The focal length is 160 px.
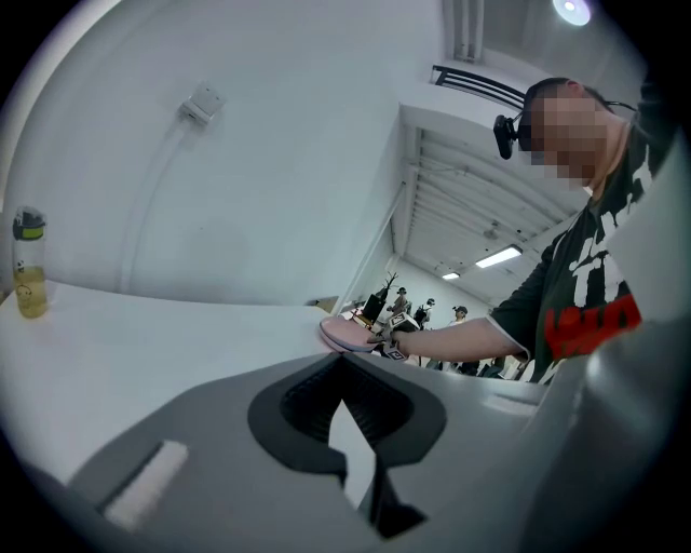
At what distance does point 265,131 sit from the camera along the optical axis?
380 millimetres

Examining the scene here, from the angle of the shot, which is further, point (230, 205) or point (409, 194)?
point (409, 194)

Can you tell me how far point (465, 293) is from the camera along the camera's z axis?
3884 millimetres

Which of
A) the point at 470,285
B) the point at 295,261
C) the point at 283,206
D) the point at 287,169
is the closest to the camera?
the point at 287,169

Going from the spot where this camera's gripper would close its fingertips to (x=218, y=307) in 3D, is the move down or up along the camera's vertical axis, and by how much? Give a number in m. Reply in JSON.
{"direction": "down", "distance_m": 0.051}

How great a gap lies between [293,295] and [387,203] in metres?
1.49

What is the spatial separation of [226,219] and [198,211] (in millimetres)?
96

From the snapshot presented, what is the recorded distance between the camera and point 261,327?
1.583 feet

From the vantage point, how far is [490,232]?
1.56 m

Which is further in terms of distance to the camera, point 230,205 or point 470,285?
point 470,285

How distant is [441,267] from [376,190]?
3571 mm

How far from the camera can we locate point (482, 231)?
83.88 inches

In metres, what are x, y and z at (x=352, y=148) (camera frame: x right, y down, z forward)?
(0.055, -0.704, 0.774)

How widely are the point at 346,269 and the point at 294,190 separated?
1.08 m

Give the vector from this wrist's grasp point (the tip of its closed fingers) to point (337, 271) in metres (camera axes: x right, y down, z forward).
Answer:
(-0.056, -0.081, 1.354)

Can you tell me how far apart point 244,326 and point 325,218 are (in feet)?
2.33

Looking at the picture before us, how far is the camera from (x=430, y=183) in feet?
6.31

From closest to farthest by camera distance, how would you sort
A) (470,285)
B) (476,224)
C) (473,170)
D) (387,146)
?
(387,146)
(473,170)
(476,224)
(470,285)

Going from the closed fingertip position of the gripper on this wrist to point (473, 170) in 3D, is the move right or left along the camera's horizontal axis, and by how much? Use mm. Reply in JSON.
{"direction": "right", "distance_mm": 1406}

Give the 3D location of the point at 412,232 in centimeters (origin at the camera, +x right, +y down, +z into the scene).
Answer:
(173.3, -103.7, 376.9)

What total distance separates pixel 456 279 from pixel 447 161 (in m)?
3.42

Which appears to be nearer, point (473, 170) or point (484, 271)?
point (473, 170)

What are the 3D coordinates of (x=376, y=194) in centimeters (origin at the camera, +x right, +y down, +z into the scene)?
(30.3, -72.2, 137.0)

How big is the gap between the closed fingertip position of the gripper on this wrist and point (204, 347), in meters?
0.38

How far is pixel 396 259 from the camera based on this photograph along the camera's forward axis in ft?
14.20

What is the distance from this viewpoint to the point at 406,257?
434.9 centimetres

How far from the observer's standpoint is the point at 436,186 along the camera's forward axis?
1913 millimetres
